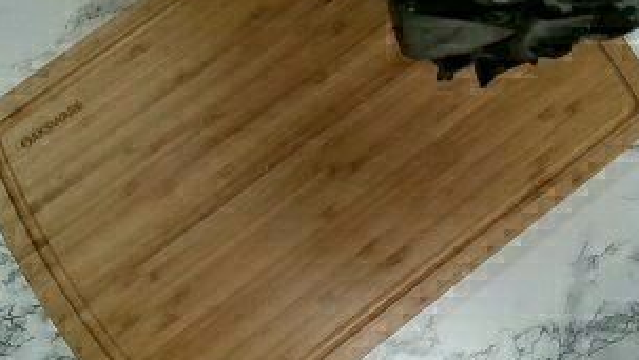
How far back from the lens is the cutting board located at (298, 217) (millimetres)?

433 millimetres

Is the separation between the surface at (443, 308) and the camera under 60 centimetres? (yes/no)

yes

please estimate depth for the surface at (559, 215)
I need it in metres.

0.430 metres

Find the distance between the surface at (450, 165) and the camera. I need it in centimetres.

43.2 centimetres

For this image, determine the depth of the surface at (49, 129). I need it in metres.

0.465 metres

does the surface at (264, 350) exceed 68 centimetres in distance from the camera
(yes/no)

no

